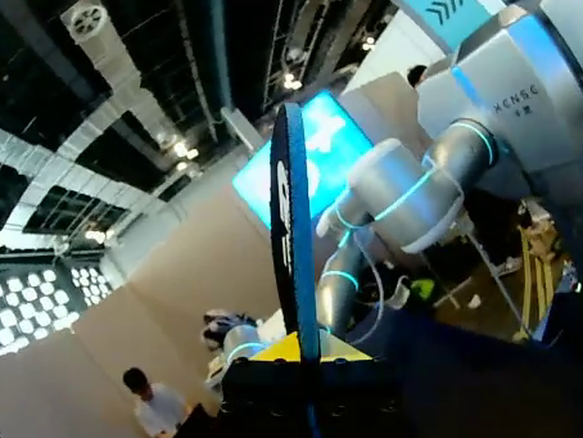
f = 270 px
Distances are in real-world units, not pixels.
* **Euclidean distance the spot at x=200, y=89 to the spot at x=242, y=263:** 16 ft
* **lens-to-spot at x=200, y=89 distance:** 18 ft
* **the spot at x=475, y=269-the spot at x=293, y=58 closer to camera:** The spot at x=475, y=269
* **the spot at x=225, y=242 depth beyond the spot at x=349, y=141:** 2 ft
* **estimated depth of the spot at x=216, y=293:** 8 ft
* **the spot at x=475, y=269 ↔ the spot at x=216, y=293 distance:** 8 ft
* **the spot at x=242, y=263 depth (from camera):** 8 ft
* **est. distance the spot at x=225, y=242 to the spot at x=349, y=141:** 5 ft
